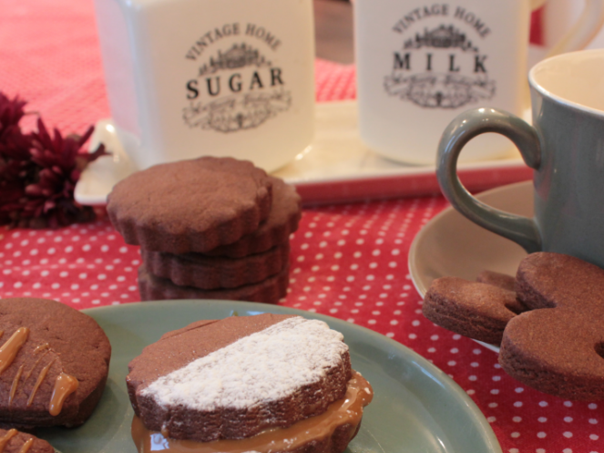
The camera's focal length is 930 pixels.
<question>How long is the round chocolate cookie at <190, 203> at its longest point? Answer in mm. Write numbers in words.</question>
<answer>fifty-seven millimetres</answer>
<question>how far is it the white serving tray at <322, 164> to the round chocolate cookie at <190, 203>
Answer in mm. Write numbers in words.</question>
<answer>one hundred forty-four millimetres</answer>
